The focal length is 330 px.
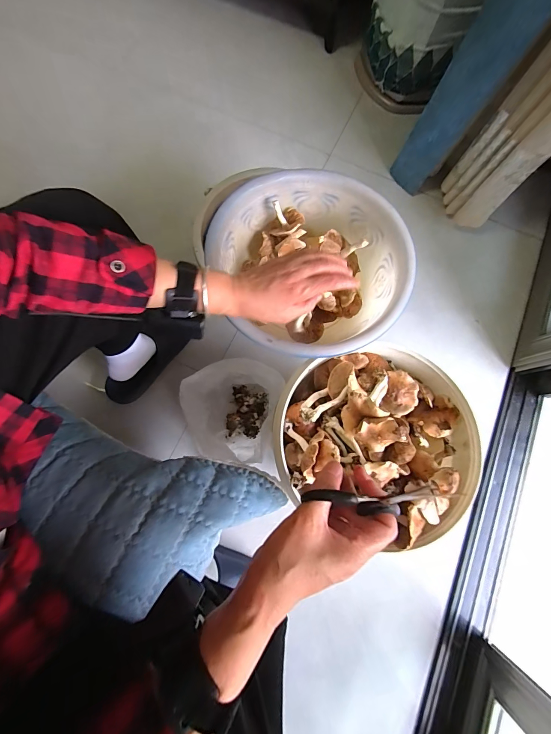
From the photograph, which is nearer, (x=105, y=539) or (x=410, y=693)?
(x=105, y=539)

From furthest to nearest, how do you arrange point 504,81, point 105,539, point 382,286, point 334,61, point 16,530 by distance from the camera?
1. point 334,61
2. point 504,81
3. point 382,286
4. point 105,539
5. point 16,530

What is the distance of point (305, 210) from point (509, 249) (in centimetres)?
69.1

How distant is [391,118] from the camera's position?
40.00 inches

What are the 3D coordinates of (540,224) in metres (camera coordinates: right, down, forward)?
(0.758, -0.417, 0.918)

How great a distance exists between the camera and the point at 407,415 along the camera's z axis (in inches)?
21.22

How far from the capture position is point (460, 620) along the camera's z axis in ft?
2.408

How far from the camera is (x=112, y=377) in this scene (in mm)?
736

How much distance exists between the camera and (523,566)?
2.705ft

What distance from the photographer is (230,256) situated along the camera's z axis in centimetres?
56.8

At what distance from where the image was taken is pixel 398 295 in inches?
19.96

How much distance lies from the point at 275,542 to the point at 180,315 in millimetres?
258

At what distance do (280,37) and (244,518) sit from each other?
1.697 meters

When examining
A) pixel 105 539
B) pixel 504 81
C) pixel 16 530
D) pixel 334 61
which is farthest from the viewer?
pixel 334 61

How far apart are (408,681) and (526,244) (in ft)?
3.526

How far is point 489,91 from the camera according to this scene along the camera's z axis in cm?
65.5

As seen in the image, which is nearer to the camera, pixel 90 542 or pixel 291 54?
pixel 90 542

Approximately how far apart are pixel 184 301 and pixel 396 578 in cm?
75.8

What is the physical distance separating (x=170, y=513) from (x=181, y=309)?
0.801 ft

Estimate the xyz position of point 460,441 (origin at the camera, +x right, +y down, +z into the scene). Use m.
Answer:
(0.287, 0.110, 0.534)

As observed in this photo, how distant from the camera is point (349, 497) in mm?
279

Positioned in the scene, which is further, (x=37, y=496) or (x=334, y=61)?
(x=334, y=61)

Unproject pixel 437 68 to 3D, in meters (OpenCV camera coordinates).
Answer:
(0.468, -0.868, 0.875)
